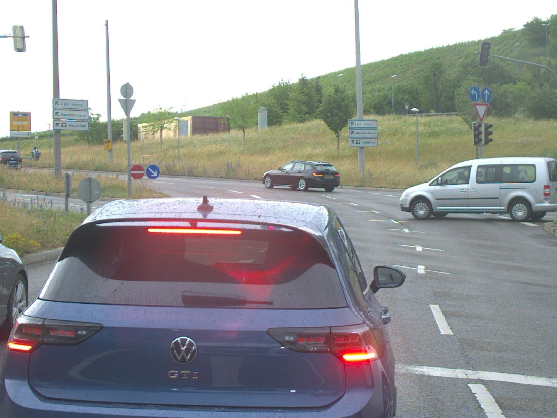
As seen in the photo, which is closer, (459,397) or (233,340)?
(233,340)

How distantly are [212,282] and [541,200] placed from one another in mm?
30036

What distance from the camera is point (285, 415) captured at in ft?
15.4

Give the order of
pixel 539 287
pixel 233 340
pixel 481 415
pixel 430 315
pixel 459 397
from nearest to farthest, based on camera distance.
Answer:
1. pixel 233 340
2. pixel 481 415
3. pixel 459 397
4. pixel 430 315
5. pixel 539 287

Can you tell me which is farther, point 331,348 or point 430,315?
point 430,315

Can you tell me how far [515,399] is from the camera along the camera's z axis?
352 inches

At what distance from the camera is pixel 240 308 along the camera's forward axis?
15.4 feet

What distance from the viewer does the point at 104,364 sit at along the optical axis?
4701 millimetres

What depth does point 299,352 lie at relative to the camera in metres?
4.73

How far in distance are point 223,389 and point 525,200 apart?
3021 cm

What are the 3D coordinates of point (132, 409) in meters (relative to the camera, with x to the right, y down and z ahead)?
(-0.57, 0.79, 4.71)

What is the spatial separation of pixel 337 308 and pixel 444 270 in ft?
52.9

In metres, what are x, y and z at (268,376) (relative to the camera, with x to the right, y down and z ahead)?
(-0.04, 0.65, 4.68)

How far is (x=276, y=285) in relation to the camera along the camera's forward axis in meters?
4.83

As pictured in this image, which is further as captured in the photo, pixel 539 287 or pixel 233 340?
pixel 539 287

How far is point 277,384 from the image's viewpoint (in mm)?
4665

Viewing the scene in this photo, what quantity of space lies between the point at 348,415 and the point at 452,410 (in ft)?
12.8

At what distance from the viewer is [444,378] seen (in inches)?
389

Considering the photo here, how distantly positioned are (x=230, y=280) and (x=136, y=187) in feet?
158

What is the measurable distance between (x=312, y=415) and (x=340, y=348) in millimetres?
283

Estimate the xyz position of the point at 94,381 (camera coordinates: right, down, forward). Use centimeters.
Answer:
(-73, 68, 470)

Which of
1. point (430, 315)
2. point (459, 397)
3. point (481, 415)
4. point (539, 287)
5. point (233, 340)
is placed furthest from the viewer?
point (539, 287)

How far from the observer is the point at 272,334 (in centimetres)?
472
